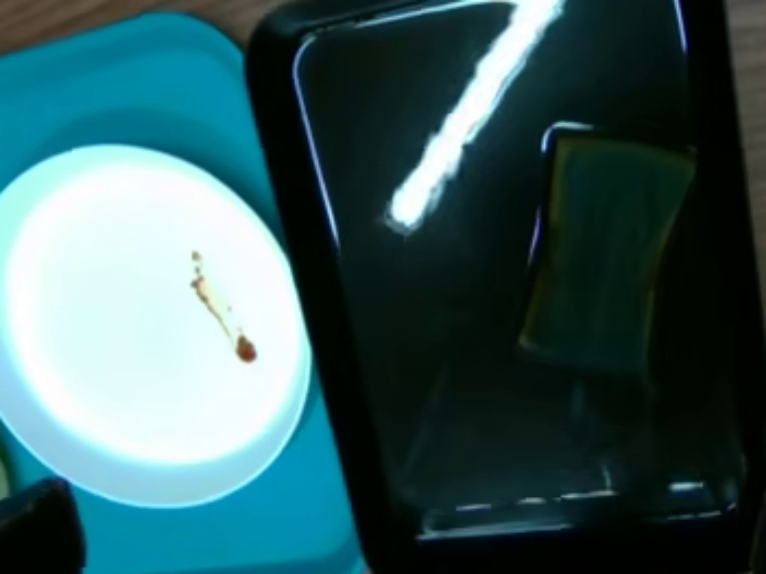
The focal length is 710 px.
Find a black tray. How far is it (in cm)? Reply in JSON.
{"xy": [496, 105], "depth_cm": 31.2}
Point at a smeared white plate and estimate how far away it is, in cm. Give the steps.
Pixel: (147, 404)
Opposite edges: (87, 146), (180, 505)
Apparent span = √((180 - 87)² + (505 - 146)²) = 371 px
Physical span ≈ 19.0 cm
Depth = focal length · physical span / apparent span = 710 · 19.0 / 371 = 36.4 cm
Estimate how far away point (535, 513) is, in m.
0.35
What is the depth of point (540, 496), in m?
0.35
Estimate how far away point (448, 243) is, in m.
0.33
